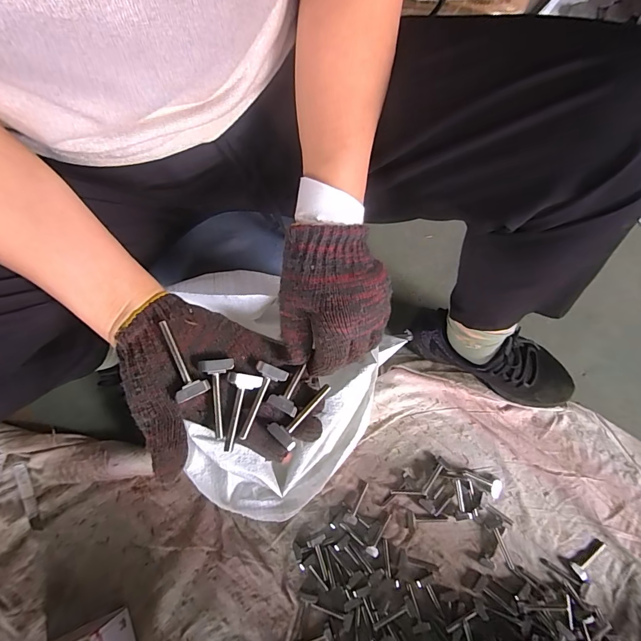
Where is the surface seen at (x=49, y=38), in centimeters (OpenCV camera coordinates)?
(-11.7, -12.2, 16.8)

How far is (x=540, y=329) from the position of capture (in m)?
0.624

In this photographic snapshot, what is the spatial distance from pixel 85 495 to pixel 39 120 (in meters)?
0.542

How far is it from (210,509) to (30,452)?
0.278 meters

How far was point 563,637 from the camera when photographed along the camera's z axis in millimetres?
515

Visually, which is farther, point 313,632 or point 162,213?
point 313,632

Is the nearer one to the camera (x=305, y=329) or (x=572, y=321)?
(x=305, y=329)

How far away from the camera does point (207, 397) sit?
299 millimetres

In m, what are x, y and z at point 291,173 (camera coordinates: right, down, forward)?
(-0.027, -0.139, 0.367)

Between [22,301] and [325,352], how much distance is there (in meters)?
0.237

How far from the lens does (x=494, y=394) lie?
0.590 meters

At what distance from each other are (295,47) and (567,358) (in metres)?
0.576

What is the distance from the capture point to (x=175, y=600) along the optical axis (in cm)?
55.4

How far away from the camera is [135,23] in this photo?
175mm

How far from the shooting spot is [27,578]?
1.845 feet

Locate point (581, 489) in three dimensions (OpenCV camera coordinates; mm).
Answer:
(378, 245, 563)

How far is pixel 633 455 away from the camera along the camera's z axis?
1.908 feet

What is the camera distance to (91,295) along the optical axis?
0.282 meters

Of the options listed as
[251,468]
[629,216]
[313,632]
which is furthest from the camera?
[313,632]

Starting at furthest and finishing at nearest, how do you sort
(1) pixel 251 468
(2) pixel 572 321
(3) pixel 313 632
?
(2) pixel 572 321
(3) pixel 313 632
(1) pixel 251 468

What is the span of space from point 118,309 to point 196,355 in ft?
0.213

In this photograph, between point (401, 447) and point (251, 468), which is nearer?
point (251, 468)

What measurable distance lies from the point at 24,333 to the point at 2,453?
1.401 feet
